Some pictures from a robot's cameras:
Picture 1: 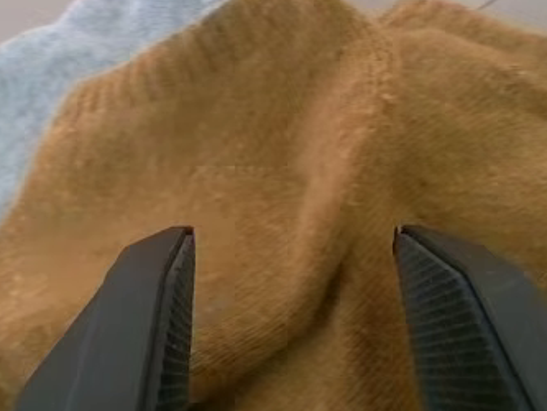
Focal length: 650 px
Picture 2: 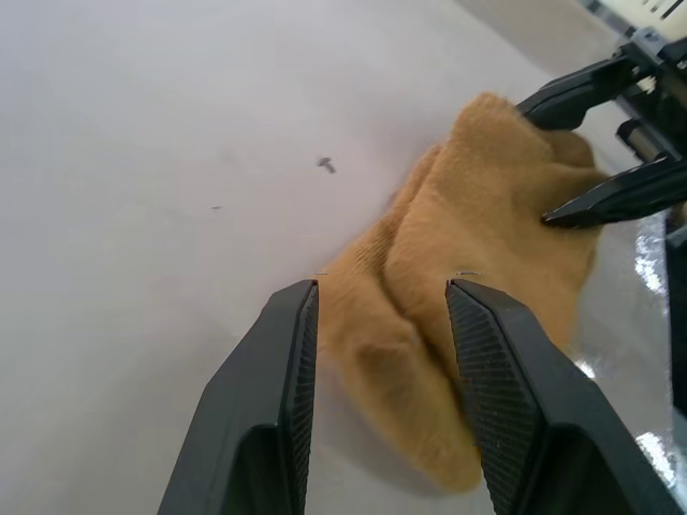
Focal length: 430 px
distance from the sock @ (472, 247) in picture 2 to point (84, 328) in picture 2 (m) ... 0.141
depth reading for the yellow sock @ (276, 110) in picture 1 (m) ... 0.142
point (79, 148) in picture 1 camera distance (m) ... 0.150
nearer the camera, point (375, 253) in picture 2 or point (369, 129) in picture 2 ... point (375, 253) in picture 2
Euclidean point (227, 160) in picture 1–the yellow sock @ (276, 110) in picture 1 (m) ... 0.015
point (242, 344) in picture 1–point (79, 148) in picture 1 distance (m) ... 0.070
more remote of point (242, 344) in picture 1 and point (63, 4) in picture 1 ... point (63, 4) in picture 1
